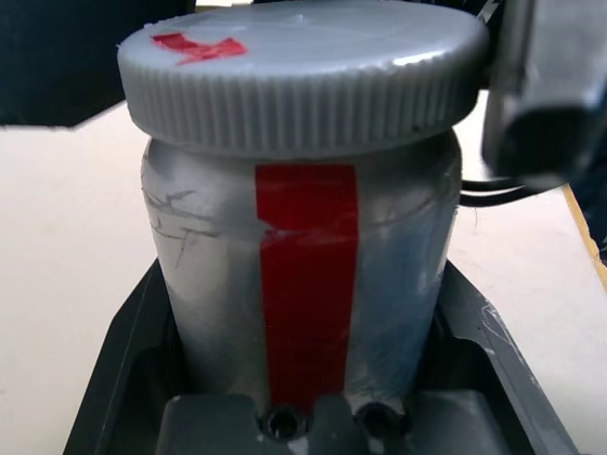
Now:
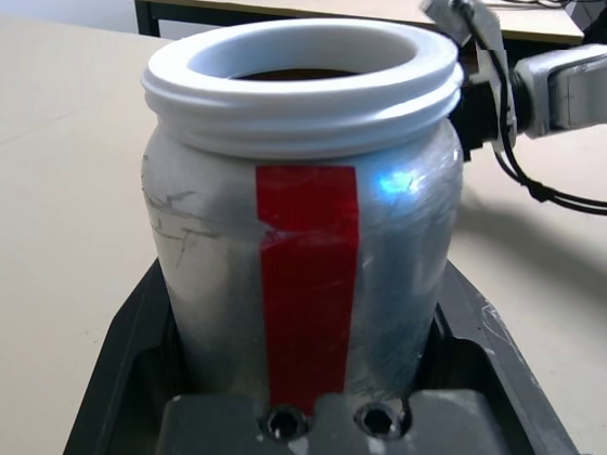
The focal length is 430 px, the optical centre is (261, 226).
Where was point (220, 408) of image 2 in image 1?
on the gripper
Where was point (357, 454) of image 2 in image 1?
on the gripper
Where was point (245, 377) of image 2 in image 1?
on the gripper
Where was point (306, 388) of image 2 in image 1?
on the gripper
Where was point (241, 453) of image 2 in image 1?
on the gripper
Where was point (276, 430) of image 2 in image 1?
on the gripper
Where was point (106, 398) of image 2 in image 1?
on the gripper
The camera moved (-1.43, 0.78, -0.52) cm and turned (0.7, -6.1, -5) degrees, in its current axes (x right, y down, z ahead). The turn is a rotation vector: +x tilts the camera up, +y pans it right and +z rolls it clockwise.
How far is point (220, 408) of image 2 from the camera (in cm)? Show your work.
Same point in image 1: it moves with the camera, so can't triangulate
Depth ≈ 6.2 cm
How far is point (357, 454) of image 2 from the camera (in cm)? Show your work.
Same point in image 1: it moves with the camera, so can't triangulate
Depth ≈ 5.5 cm
